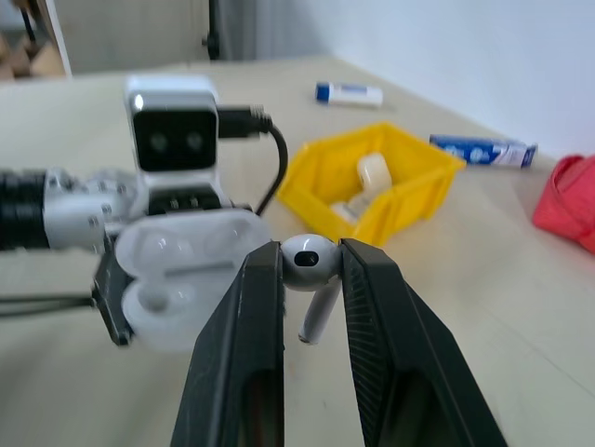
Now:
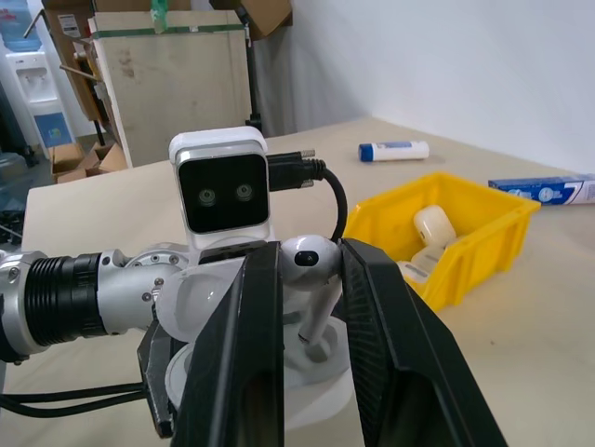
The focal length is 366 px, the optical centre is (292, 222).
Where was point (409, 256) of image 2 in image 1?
[347, 197]
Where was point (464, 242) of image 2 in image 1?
[394, 191]
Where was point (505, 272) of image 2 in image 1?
[427, 220]
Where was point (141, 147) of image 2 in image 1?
[81, 51]
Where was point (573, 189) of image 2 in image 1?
[499, 152]
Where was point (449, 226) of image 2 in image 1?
[387, 174]
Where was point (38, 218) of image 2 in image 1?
out of view
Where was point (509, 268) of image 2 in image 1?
[431, 217]
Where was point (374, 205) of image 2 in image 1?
[320, 146]
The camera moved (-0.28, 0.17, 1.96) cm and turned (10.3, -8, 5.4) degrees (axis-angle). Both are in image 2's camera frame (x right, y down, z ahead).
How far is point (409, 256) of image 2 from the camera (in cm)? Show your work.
In image 1: (347, 197)
Lens distortion: small
Without the rotation = (347, 197) rotated by (-10.3, 8, -5.4) degrees = (401, 256)
Parallax in x = 401 − 409 = -8 px, too small to triangulate
Depth by eye ≈ 42.2 cm
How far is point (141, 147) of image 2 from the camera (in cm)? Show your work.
In image 1: (81, 51)
Lens distortion: small
Without the rotation = (81, 51) rotated by (-10.3, 8, -5.4) degrees = (144, 149)
Parallax in x = 144 − 141 = 3 px, too small to triangulate
Depth by eye ≈ 99.2 cm
